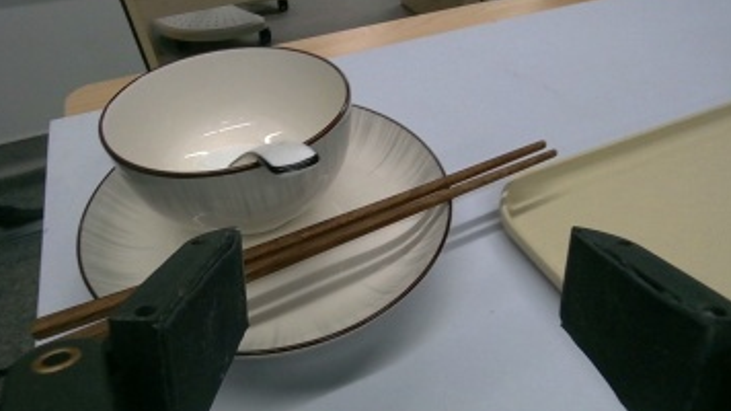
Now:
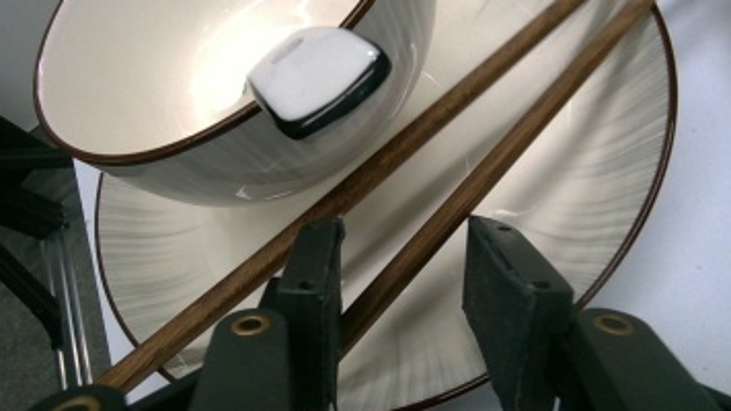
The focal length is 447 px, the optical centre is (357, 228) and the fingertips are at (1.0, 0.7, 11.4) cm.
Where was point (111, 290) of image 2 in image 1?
[83, 264]
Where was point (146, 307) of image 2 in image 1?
[105, 282]
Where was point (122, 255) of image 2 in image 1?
[93, 247]
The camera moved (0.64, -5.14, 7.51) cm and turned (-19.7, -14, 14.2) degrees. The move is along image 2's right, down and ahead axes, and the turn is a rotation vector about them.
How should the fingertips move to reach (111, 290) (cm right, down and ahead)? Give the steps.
In image 1: (83, 264)
Lens distortion: small
Without the rotation = (83, 264) rotated by (19.7, 14, -14.2) degrees = (211, 161)
Disparity in y = 161 - 290 = -129 px
Pixels from centre = 161 - 228 = -67 px
Depth = (focal length * move down - pixels from centre * move ahead) / disparity = (447 * (-5.14) - (-67) * 7.51) / (-129) = (-2297.58 - (-503.17)) / (-129) = -1794.41 / (-129) = 13.9 cm
Right of the camera = (x - centre x) * depth / focal length = (111 - 357) * 13.9 / 447 = -7.6 cm
Down from the camera = (y - centre y) * depth / focal length = (290 - 228) * 13.9 / 447 = 1.9 cm
Offset = (right, down, depth) - fingertips = (-7.6, 1.9, 13.9) - (1.0, 0.7, 11.4) = (-8.6, 1.2, 2.5) cm
Between the fingers? no
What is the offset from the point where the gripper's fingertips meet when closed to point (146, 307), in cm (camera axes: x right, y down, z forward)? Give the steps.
In image 1: (105, 282)
Lens distortion: small
Without the rotation = (105, 282) rotated by (19.7, 14, -14.2) degrees = (234, 172)
Disparity in y = 172 - 307 = -135 px
Pixels from centre = 172 - 228 = -56 px
Depth = (focal length * move down - pixels from centre * move ahead) / disparity = (447 * (-5.14) - (-56) * 7.51) / (-135) = (-2297.58 - (-420.56)) / (-135) = -1877.02 / (-135) = 13.9 cm
Right of the camera = (x - centre x) * depth / focal length = (146 - 357) * 13.9 / 447 = -6.6 cm
Down from the camera = (y - centre y) * depth / focal length = (307 - 228) * 13.9 / 447 = 2.5 cm
Offset = (right, down, depth) - fingertips = (-6.6, 2.5, 13.9) - (1.0, 0.7, 11.4) = (-7.6, 1.8, 2.5) cm
Between the fingers? no
